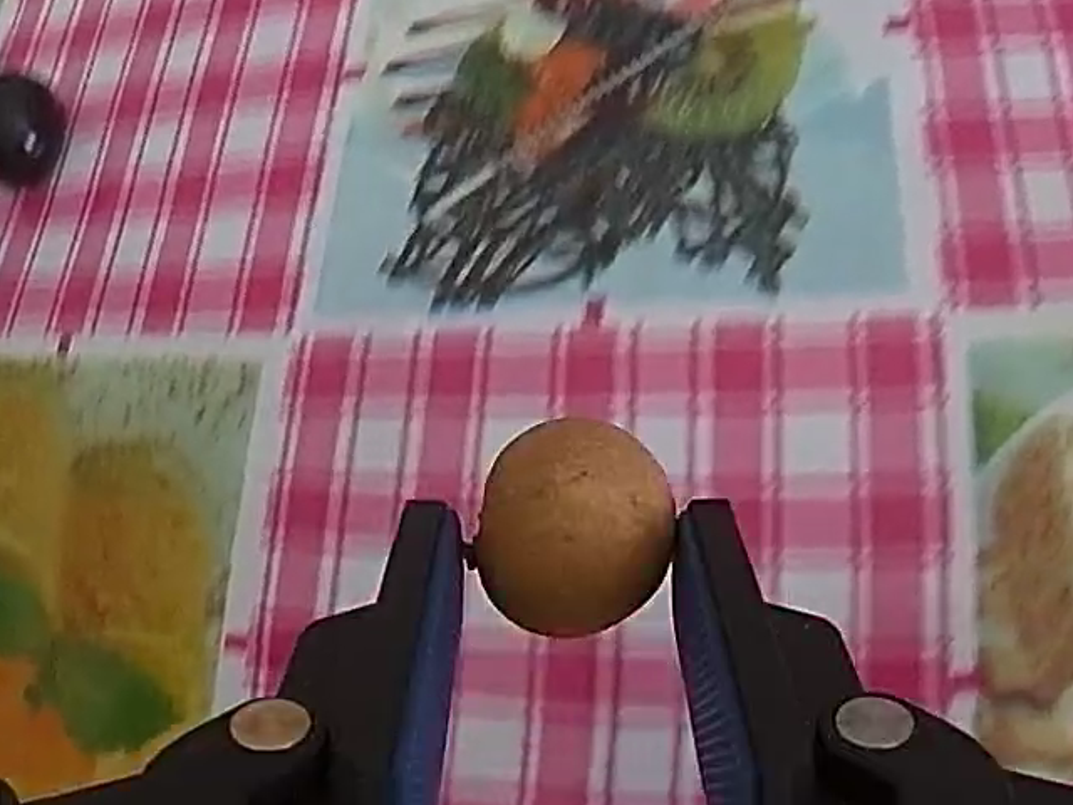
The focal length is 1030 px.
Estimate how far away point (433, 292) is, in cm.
19.7
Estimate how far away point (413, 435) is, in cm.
18.5
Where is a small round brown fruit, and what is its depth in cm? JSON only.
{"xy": [574, 525], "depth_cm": 11.3}
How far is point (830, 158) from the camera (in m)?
0.19
